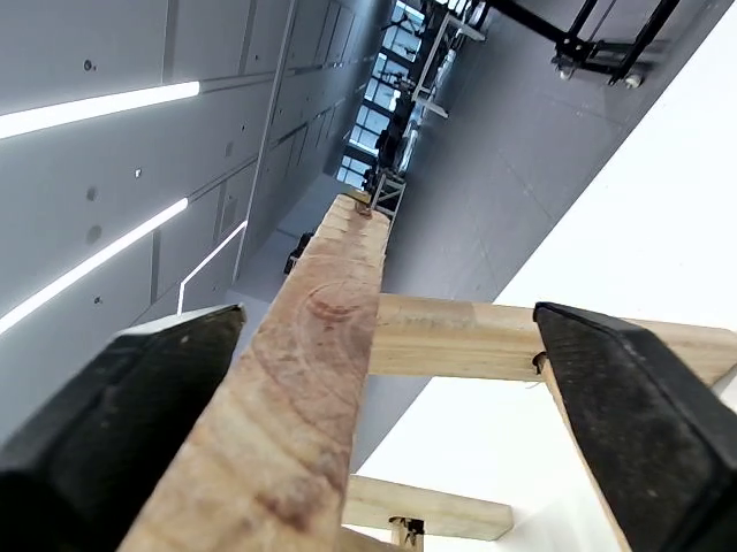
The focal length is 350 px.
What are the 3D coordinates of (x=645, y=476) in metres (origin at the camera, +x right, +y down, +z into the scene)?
(0.045, 0.031, 0.058)

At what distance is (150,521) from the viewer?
0.04m

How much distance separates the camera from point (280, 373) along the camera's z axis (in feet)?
0.21

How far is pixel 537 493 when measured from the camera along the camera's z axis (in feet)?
0.90

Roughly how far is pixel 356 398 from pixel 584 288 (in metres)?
0.30

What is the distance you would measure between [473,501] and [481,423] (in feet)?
0.32

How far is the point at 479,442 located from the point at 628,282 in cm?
20.8

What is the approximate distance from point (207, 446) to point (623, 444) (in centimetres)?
7.0

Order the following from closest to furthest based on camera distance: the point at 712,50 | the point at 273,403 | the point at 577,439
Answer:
the point at 273,403, the point at 577,439, the point at 712,50

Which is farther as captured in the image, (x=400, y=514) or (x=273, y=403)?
(x=400, y=514)

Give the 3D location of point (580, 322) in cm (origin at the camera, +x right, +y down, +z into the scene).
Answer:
(4.4, 0.6, 7.6)

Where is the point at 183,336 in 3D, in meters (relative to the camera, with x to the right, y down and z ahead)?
(-0.034, 0.008, 0.061)

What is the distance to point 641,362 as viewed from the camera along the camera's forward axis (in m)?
0.06

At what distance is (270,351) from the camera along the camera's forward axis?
6.6cm

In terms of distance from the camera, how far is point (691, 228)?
0.23 meters

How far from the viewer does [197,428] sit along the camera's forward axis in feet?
0.17

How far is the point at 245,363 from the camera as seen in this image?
2.51 inches

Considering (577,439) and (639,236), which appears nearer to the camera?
(577,439)

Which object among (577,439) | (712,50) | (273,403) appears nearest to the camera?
(273,403)

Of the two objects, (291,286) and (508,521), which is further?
(508,521)

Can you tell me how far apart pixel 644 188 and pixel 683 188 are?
3.4 cm

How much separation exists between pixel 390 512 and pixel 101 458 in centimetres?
25.5

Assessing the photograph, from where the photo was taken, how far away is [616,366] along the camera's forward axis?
66mm
